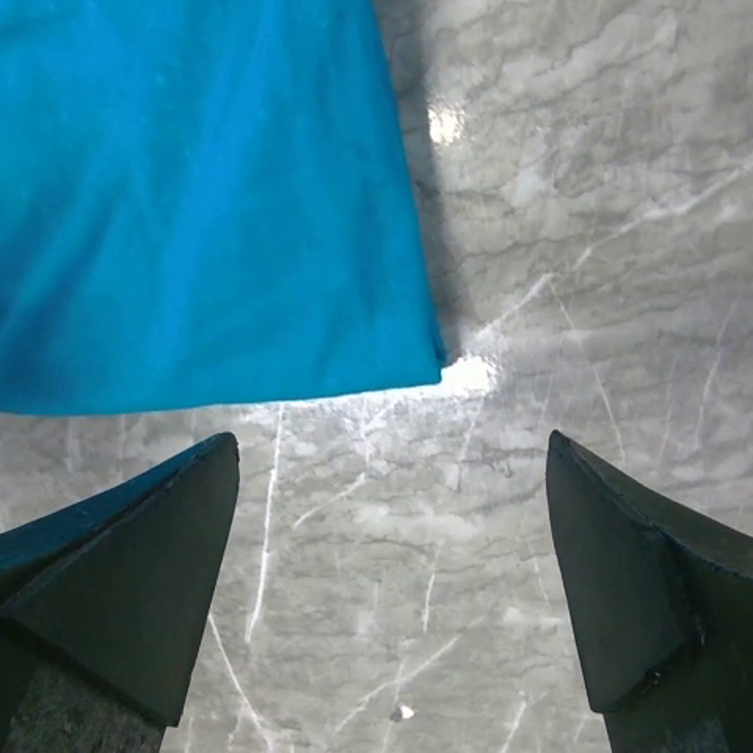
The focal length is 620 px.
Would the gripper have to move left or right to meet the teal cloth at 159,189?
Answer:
left
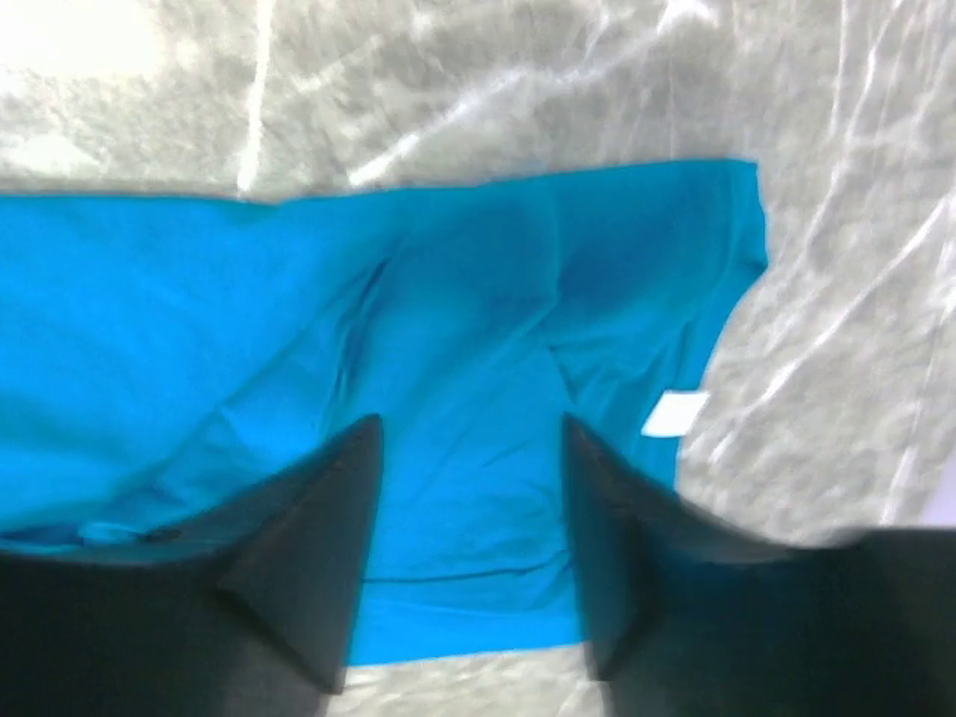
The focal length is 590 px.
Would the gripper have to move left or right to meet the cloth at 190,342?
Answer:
left
